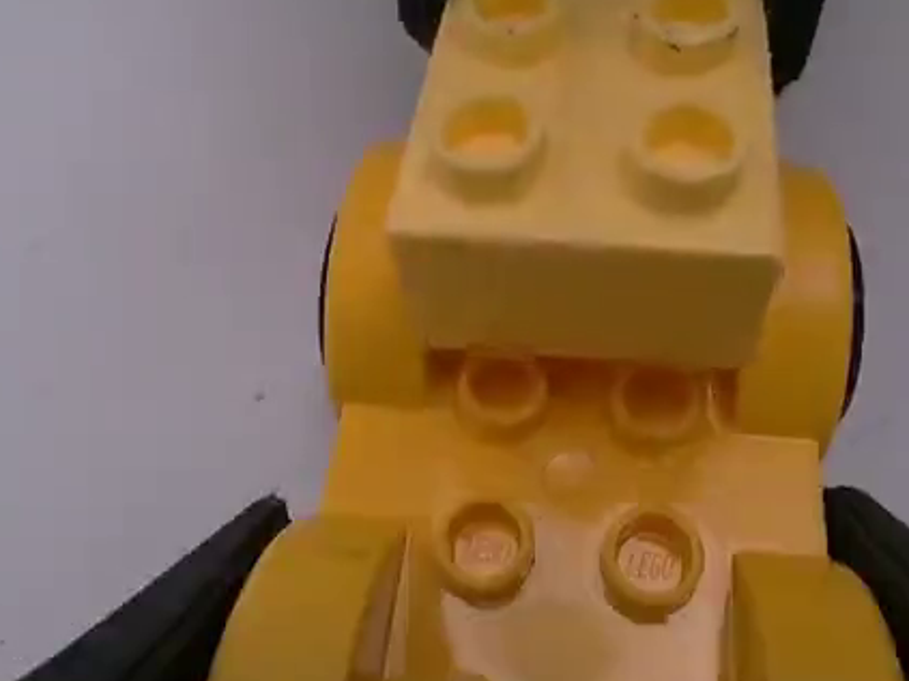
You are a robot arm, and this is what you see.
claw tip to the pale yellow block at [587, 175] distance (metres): 0.05
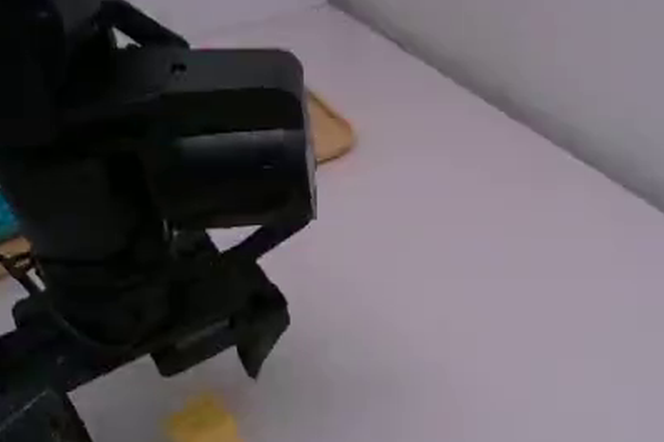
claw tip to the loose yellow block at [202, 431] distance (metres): 0.31
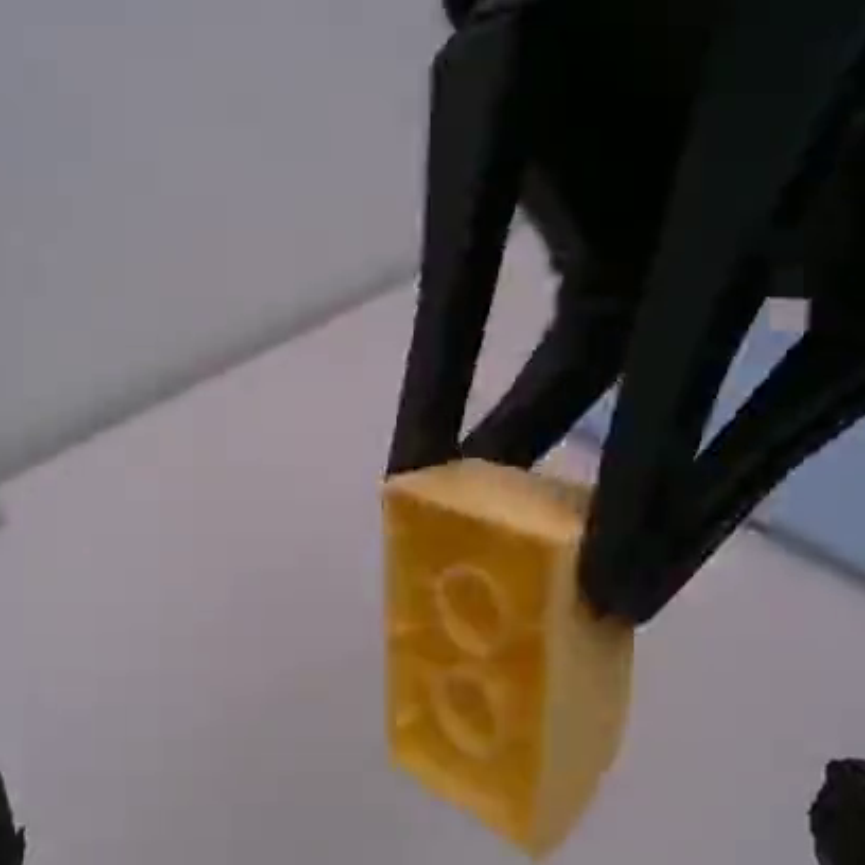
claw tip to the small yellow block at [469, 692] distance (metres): 0.02
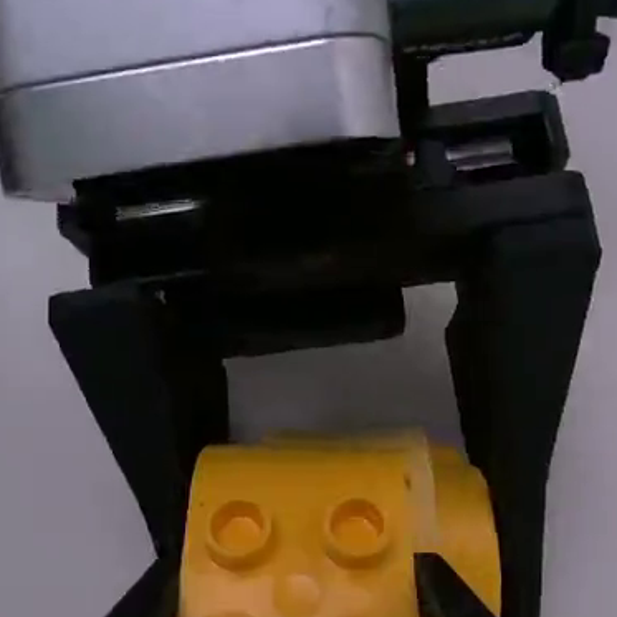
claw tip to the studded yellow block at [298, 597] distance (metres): 0.01
